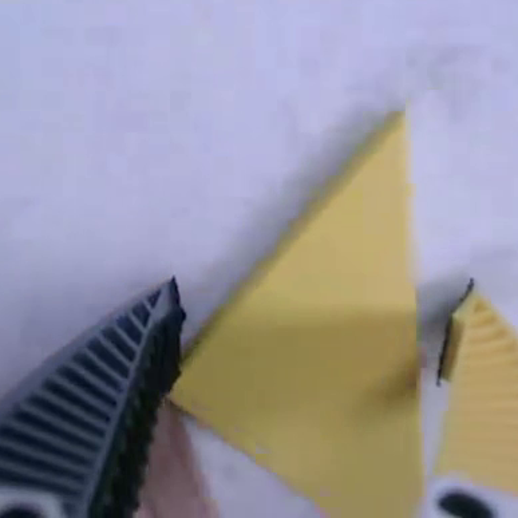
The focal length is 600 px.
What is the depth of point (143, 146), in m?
0.118
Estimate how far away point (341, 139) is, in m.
0.116
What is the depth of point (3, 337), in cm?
12.8
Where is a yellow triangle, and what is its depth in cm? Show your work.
Position in the image: (303, 370)
Edges: (213, 322), (414, 315)
Size in the image = sqrt((414 - 213)**2 + (322 - 315)**2) = 201 px
Actual size ~ 4.0 cm
Depth = focal length * actual size / size in the image = 600 * 4.0 / 201 = 11.9 cm
